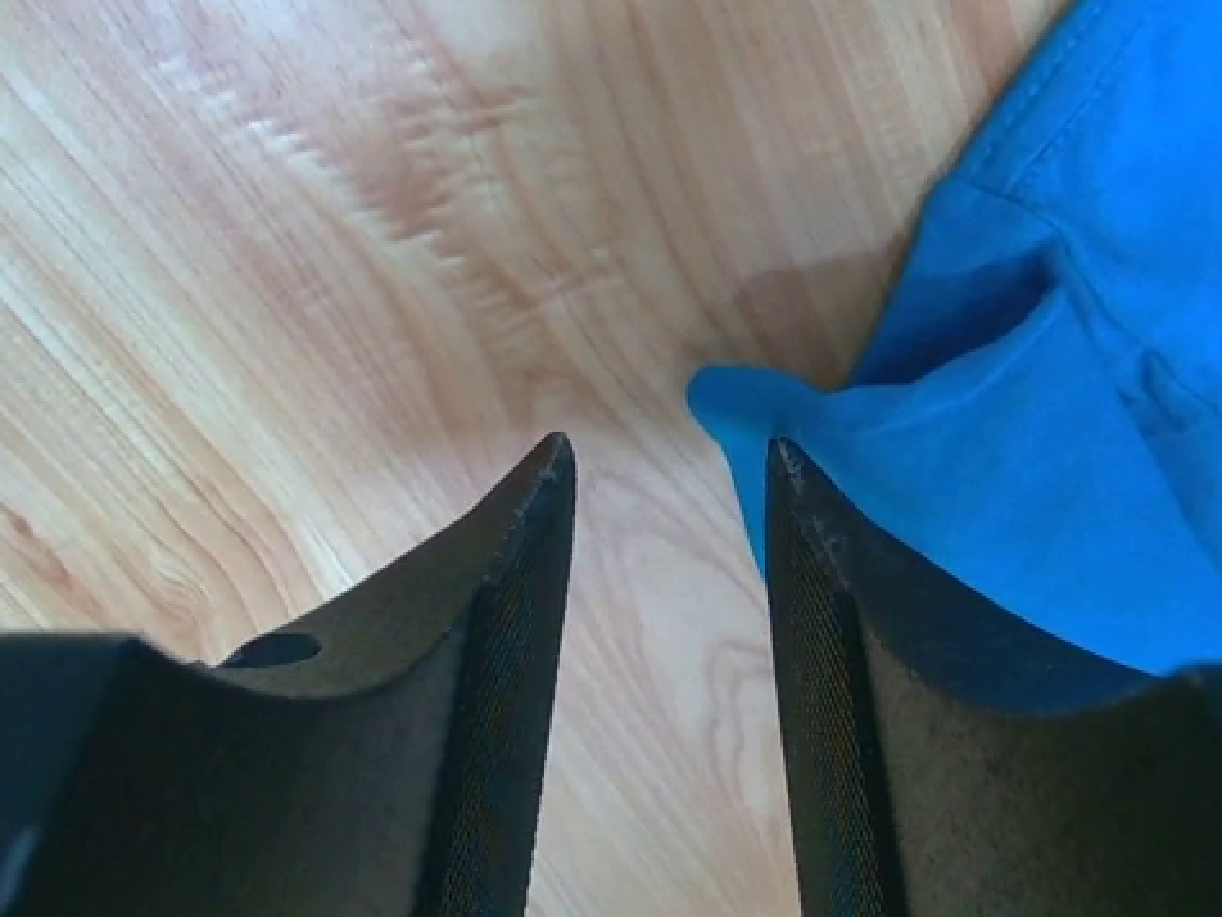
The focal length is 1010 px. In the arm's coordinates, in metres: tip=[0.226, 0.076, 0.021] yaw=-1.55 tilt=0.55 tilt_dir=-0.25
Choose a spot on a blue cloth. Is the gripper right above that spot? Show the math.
Blue cloth: pixel (1161, 391)
Where the gripper would land: (654, 433)
Gap right in the image ≈ 0.084 m
Gap up in the image ≈ 0.005 m
Image right, in the arm's axes = (cos(yaw), sin(yaw)) = (cos(-1.55), sin(-1.55)) = (0.021, -1.000)
Image up, in the arm's axes = (-sin(yaw), cos(yaw)) = (1.000, 0.021)
Move = gap right × image right + gap up × image up = 0.084 × (0.021, -1.000) + 0.005 × (1.000, 0.021) = (0.007, -0.084) m
New position = tip + move = (0.226, 0.076) + (0.007, -0.084) = (0.233, -0.008) m
Distance to move = √(0.007² + (-0.084)²) = 0.084 m
Lined up (within 0.02 m)? 0.084 ≥ 0.02, so no
